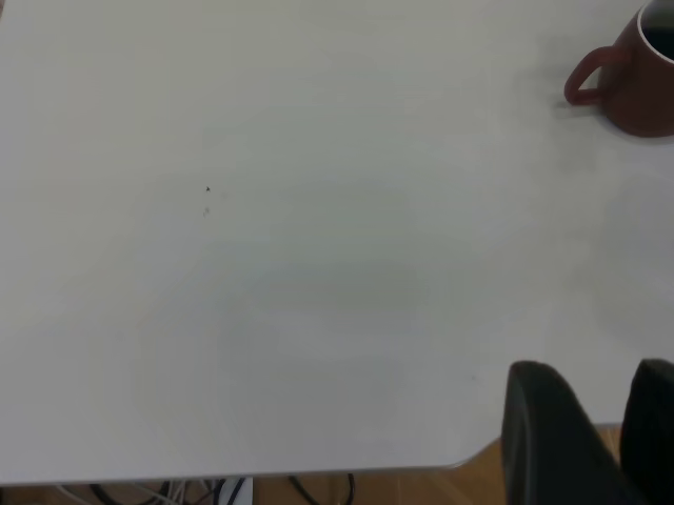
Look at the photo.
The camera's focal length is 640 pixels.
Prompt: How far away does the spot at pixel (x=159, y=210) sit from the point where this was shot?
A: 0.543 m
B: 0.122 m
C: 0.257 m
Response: A

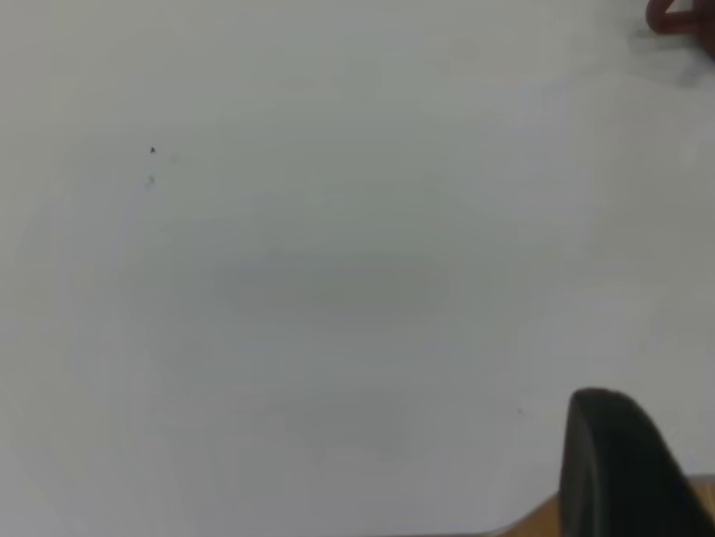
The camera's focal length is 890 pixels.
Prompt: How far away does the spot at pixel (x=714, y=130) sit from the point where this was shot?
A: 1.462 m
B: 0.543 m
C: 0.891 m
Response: B

